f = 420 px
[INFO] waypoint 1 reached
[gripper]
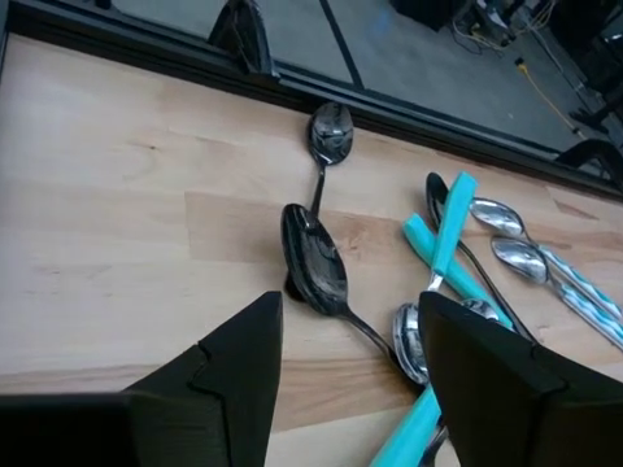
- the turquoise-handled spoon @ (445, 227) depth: 31.3cm.
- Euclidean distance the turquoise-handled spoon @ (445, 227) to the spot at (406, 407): 13.8cm.
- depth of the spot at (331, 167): 31.6cm.
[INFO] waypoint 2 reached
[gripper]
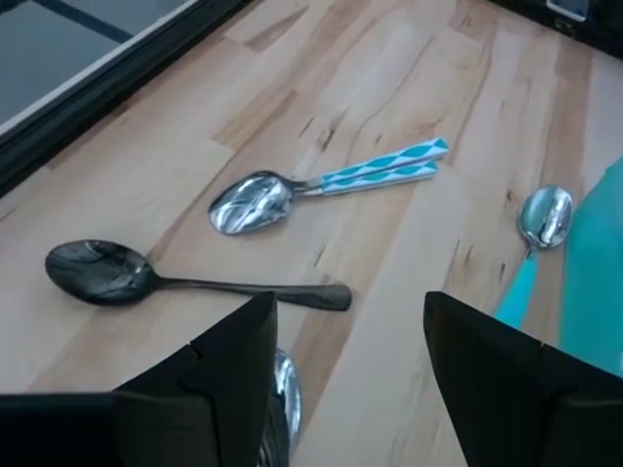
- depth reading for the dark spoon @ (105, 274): 22.4cm.
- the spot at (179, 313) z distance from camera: 23.8cm.
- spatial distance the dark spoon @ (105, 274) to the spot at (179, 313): 4.5cm.
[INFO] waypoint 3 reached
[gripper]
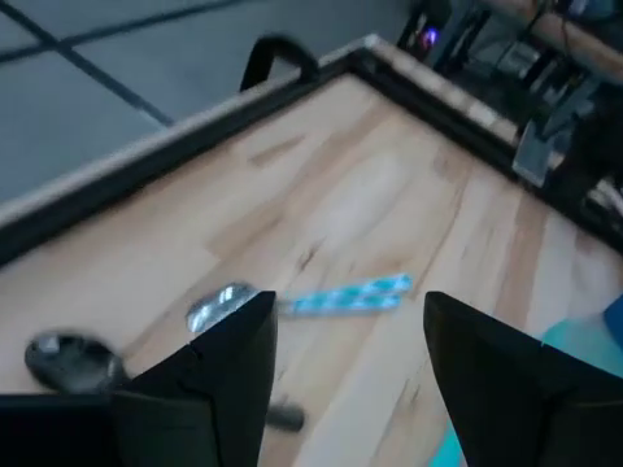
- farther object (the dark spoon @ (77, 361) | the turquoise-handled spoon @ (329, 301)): The turquoise-handled spoon.
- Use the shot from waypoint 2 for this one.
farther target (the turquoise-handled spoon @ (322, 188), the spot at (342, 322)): The turquoise-handled spoon @ (322, 188).
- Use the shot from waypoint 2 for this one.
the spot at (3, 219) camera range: 24.6cm.
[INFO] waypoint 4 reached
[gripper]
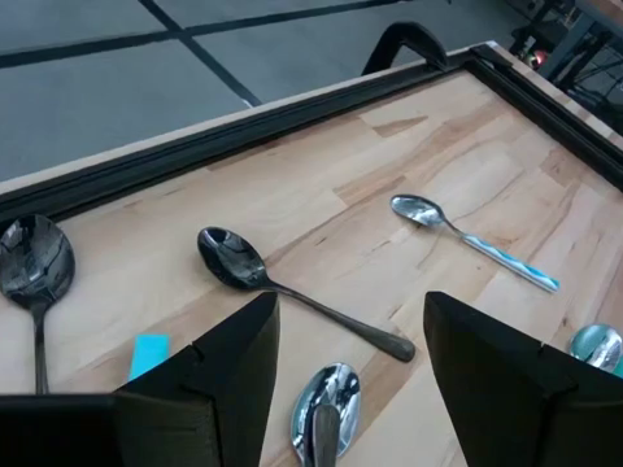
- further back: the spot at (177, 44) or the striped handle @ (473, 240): The spot at (177, 44).
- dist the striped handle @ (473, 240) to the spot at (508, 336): 34.0cm.
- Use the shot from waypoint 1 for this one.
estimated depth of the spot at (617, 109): 405.2cm.
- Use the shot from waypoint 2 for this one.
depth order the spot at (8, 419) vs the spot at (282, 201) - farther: The spot at (282, 201).
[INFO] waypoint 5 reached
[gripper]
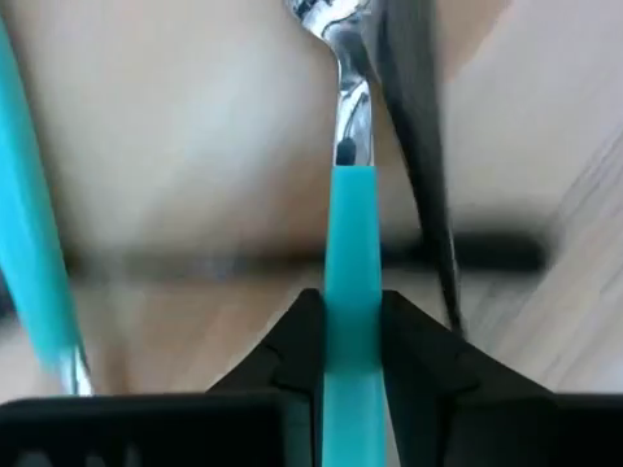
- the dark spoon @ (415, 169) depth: 11.3cm.
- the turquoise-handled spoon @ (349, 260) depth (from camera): 9.5cm.
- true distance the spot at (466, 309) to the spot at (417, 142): 4.9cm.
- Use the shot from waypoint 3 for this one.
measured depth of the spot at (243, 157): 42.9cm.
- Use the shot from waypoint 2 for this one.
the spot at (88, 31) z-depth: 157.1cm.
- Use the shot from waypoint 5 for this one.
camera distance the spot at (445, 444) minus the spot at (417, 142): -5.0cm.
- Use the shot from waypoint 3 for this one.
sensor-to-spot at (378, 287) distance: 36.9cm.
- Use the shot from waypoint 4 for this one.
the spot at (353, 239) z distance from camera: 34.9cm.
